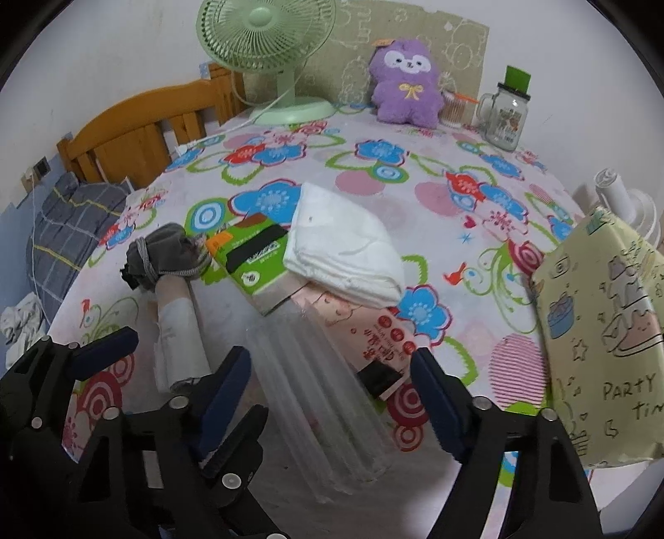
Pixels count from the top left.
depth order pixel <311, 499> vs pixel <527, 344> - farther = Pixel <527, 344>.
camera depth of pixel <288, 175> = 0.267 metres.
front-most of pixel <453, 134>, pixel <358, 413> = Pixel <358, 413>.
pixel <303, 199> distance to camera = 0.163 metres.
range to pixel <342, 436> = 0.118 metres.
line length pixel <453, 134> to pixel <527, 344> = 0.421 metres.
